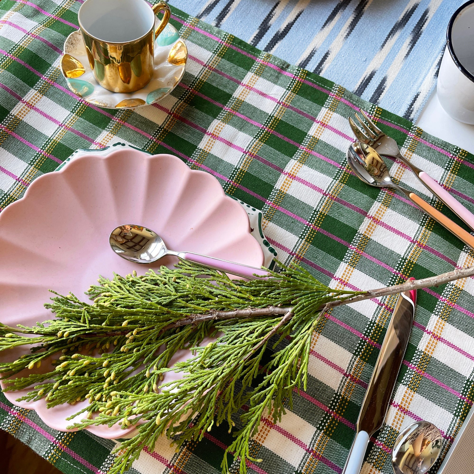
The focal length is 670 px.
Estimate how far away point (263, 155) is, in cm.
65.0
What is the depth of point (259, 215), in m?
0.61
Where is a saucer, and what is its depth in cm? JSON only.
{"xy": [139, 98], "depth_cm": 64.5}
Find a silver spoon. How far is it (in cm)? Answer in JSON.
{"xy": [155, 249], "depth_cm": 58.3}
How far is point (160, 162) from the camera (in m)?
0.59
